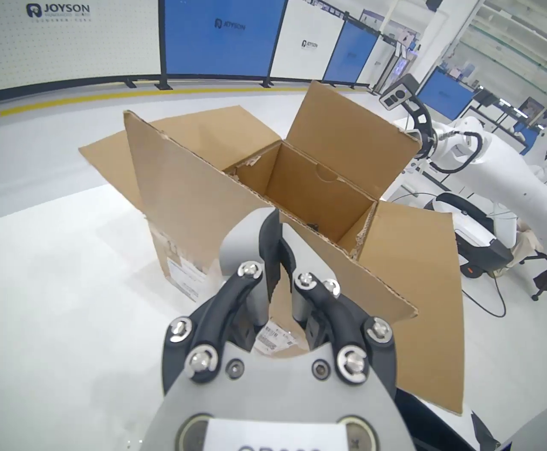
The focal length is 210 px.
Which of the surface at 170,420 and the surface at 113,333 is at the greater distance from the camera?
The surface at 113,333
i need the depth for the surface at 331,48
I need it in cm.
312.0 cm
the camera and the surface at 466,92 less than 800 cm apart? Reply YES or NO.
YES
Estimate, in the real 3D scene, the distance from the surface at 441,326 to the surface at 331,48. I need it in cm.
418.9 cm
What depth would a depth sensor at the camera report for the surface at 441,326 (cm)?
19.4 cm
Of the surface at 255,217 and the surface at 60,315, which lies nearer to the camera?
The surface at 255,217
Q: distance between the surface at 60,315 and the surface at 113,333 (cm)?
8.0 cm
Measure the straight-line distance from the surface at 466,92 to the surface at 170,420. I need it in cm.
653.4 cm
